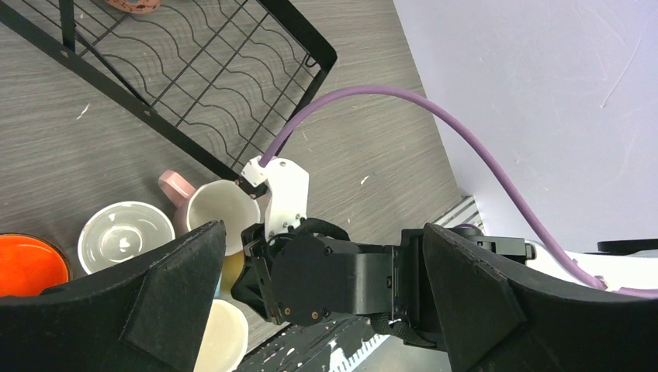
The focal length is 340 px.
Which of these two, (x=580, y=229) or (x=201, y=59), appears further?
(x=580, y=229)

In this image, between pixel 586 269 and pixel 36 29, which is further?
pixel 36 29

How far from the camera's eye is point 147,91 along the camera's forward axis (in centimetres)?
42.3

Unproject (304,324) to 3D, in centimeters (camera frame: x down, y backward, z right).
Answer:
(8.4, -20.7, -1.5)

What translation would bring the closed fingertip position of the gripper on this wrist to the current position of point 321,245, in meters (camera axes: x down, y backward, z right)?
(0.018, -0.060, -0.002)

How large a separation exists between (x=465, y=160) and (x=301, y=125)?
0.453m

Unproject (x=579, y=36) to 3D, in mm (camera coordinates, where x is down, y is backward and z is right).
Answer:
(-269, -588, 444)

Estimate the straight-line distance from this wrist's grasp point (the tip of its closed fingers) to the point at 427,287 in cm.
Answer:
11.1

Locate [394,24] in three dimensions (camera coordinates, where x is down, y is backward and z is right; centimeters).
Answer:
(-38.2, -77.6, 15.3)

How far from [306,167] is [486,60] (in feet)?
1.518

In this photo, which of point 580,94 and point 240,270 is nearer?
point 240,270

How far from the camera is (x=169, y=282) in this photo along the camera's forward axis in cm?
9.6

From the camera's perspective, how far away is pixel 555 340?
0.205 feet

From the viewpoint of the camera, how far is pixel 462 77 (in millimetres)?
759

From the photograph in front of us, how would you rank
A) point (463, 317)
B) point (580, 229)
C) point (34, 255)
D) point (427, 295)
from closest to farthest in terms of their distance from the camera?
point (463, 317)
point (427, 295)
point (34, 255)
point (580, 229)

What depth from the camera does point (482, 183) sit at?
0.825 m

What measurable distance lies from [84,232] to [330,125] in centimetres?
42.1

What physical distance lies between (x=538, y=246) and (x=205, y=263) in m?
0.224

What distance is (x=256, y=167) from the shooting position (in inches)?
11.32

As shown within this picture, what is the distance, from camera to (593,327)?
2.11 inches

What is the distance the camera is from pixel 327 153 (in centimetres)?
60.8

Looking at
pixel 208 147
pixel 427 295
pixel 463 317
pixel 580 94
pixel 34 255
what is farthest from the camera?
pixel 580 94

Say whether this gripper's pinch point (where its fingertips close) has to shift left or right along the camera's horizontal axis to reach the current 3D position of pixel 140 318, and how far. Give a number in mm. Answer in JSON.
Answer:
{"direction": "left", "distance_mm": 44}

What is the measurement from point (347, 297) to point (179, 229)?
0.819ft

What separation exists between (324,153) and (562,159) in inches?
19.11

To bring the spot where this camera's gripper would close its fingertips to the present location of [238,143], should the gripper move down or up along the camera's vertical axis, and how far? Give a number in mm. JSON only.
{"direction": "up", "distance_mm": 83}

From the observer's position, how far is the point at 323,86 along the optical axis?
623 millimetres
